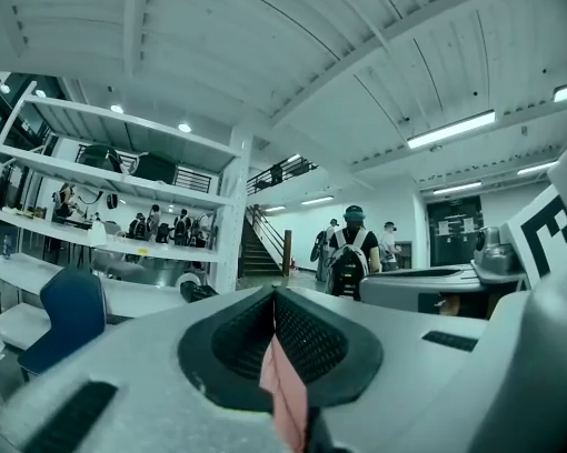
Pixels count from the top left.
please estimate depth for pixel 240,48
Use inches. 39.8in
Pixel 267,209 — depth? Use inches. 227.5in
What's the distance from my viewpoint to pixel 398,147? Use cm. 237.2cm
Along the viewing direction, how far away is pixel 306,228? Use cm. 464.8cm
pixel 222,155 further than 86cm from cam Yes
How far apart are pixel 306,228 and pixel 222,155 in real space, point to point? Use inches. 142.4in
